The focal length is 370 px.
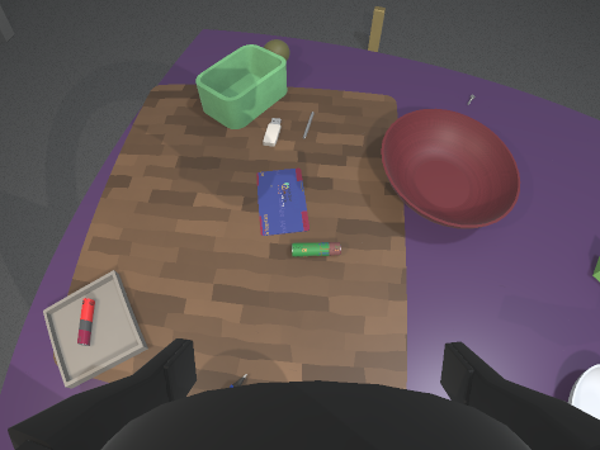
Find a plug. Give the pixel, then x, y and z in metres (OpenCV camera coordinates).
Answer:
(272,132), at (-0.037, -0.119, 0.464)

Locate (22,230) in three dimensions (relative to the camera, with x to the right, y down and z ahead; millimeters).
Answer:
(-1198, 31, 1281)

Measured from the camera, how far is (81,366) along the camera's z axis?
32.6 cm

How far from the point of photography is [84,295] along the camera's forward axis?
0.36 metres

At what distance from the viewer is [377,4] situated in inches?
80.10

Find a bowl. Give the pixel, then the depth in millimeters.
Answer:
(450, 169), 438 millimeters

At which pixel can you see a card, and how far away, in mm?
(282, 202), 421 mm

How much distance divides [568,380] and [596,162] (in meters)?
0.36

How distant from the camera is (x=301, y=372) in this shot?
1.090 feet

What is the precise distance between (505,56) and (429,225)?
2032 mm

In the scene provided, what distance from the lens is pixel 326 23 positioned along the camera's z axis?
1.90m

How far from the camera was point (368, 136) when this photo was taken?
0.47 meters

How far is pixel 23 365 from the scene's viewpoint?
32.5 centimetres

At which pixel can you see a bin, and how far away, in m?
(236,80), 0.518 m

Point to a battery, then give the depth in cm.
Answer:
(316, 249), 37.8 cm

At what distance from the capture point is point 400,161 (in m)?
0.43

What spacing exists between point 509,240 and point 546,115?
27.6cm

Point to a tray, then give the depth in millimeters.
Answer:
(107,331), 346 millimeters

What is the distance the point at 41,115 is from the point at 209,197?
72.78 inches

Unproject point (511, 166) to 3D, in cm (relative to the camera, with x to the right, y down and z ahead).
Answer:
(25.6, -7.0, 39.2)
